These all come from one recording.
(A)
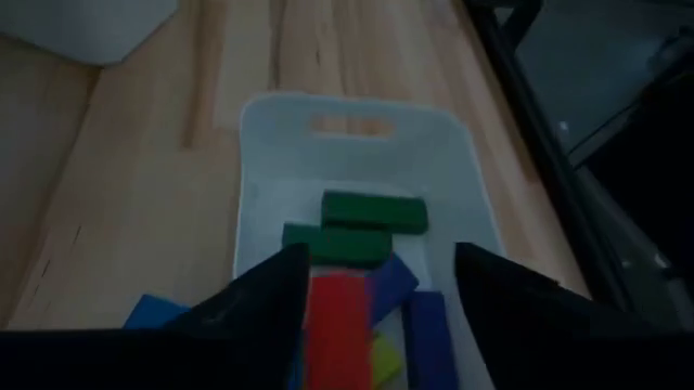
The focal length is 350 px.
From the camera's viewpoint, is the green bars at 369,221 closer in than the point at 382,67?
Yep.
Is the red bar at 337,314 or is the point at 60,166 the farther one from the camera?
The point at 60,166.
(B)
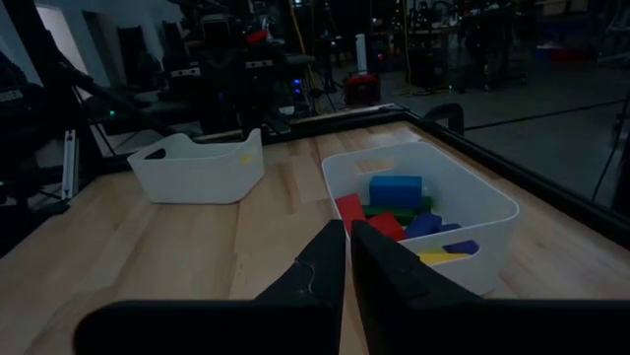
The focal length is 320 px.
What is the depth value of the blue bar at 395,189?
Around 38.2 cm.
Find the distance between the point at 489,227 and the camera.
Around 23.7 cm.
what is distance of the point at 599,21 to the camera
Around 434.3 cm.
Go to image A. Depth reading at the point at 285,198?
Around 26.1 cm.
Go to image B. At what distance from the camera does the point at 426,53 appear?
Around 454.8 cm.
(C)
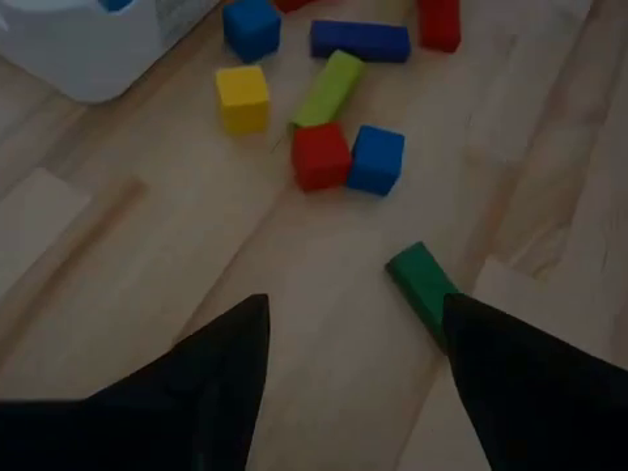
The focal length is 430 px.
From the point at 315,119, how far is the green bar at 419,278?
Around 12.4 cm.
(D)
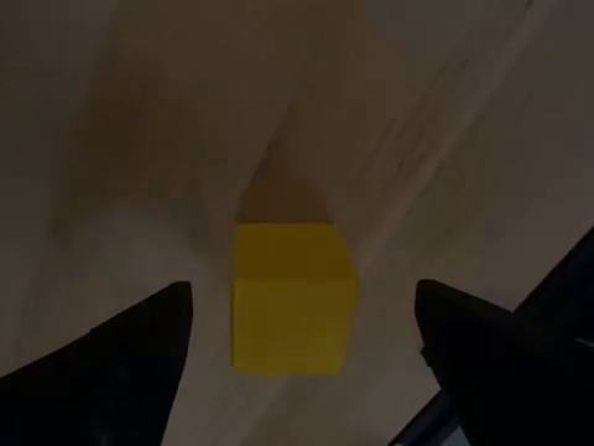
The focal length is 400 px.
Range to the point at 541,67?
Around 10.7 cm.
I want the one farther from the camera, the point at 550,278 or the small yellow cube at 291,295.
The point at 550,278.
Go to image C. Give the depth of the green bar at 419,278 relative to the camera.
Around 25.1 cm.
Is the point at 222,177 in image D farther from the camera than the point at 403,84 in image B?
Nope.
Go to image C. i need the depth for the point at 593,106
Around 34.2 cm.
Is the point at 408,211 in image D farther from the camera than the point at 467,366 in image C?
Yep.
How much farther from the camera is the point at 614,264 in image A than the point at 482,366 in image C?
18.8 cm.
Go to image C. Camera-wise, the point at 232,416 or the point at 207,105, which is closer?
The point at 232,416.
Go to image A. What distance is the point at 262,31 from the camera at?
Around 35.6 cm.
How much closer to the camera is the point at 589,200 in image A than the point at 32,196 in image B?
33.8 cm.
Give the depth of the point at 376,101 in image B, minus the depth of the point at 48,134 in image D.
421.0 cm.
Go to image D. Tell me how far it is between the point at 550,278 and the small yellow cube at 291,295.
Around 9.7 cm.
